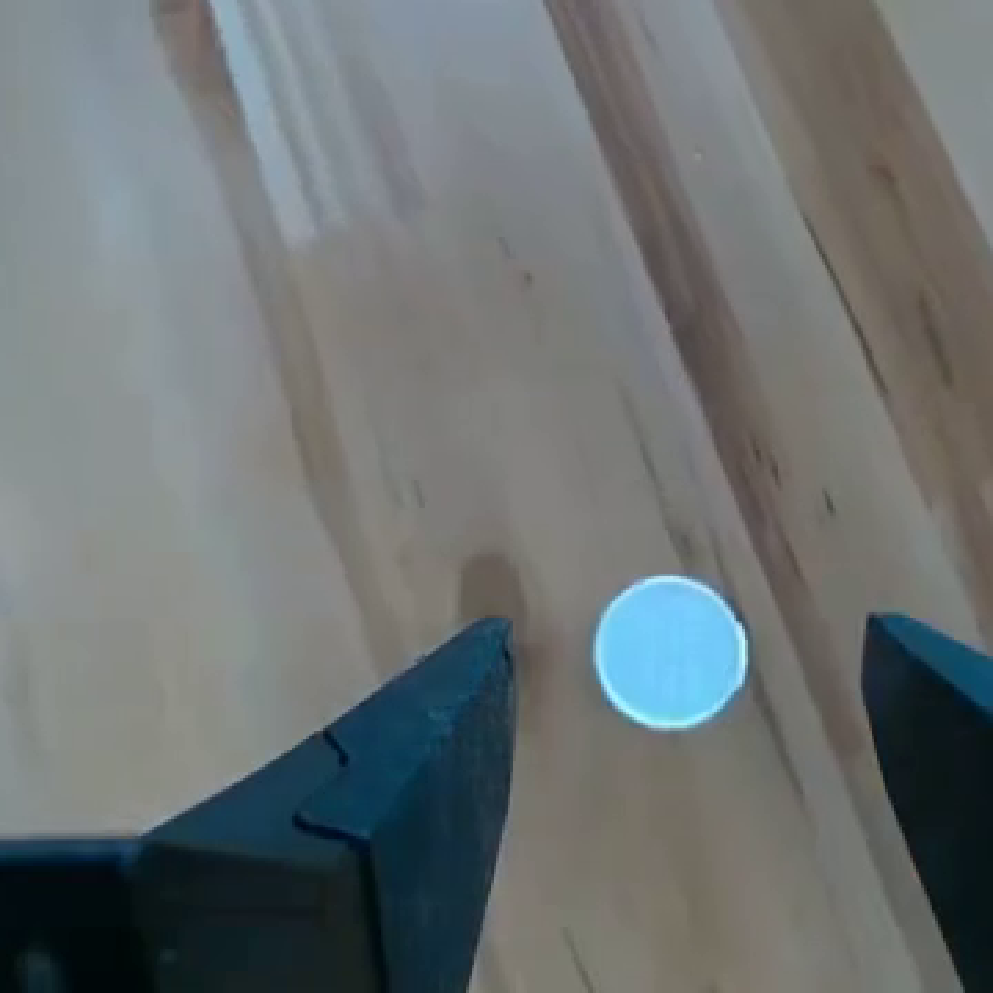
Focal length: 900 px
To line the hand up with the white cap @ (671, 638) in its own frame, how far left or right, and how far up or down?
Move the gripper 0.1 inches left and 0.8 inches down.
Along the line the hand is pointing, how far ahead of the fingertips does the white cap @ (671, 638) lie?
1.6 inches or so.
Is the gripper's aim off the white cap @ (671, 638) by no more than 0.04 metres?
yes
